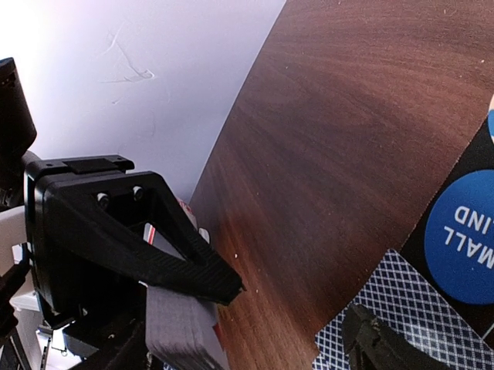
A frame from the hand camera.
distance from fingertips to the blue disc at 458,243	3.3 inches.
